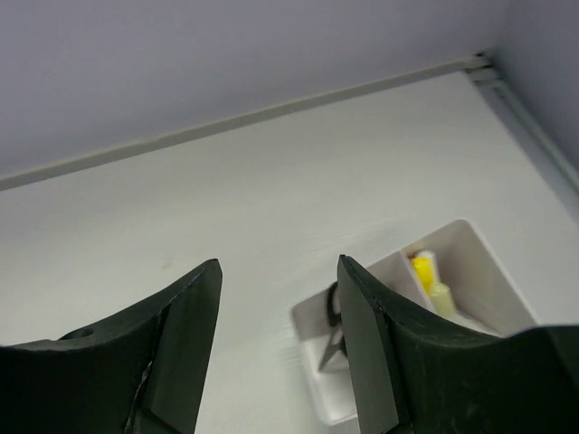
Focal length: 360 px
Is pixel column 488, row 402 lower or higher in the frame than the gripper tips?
Pixel column 488, row 402 is lower in the frame.

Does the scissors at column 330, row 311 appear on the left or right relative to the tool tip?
Looks like right.

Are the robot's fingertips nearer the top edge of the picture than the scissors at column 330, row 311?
Yes.

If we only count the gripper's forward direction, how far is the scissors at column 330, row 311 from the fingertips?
The scissors at column 330, row 311: 5.3 centimetres.

